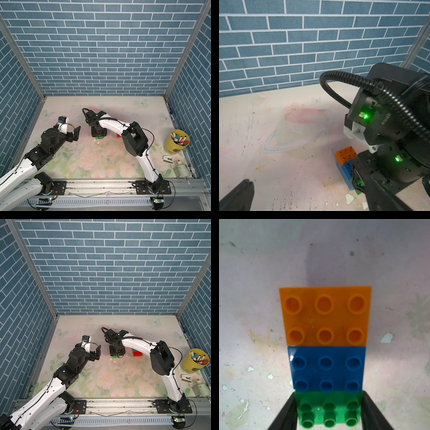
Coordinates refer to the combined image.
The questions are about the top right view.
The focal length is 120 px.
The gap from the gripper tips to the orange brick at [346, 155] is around 223 mm.
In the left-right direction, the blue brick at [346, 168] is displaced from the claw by 87 mm right.
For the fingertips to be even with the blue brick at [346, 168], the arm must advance 125 mm.
